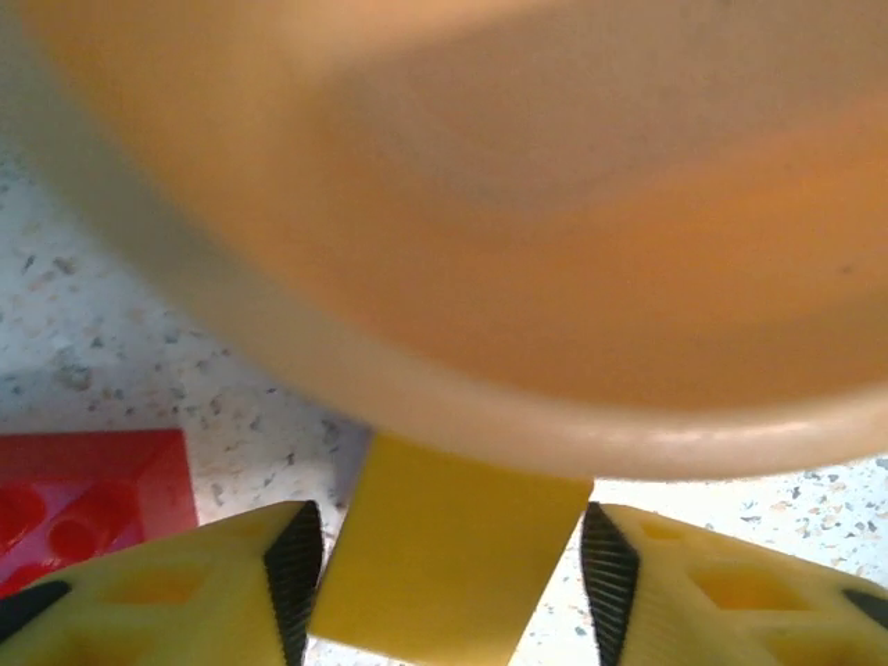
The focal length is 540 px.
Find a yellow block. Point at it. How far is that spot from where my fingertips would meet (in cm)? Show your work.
Where the fingertips would meet: pixel (451, 530), depth ≈ 9.3 cm
Yellow block: pixel (451, 544), depth ≈ 7.7 cm
Forward = object depth - fingertip depth = 7.7 - 9.3 = -1.6 cm
Right of the fingertips ≈ 0.0 cm
Down from the fingertips ≈ -0.4 cm
Distance = √(forward² + right² + down²) = √((-1.6)² + 0.0² + (-0.4)²) = 1.6 cm
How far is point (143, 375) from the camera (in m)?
0.10
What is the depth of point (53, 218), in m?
0.10
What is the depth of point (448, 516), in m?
0.08
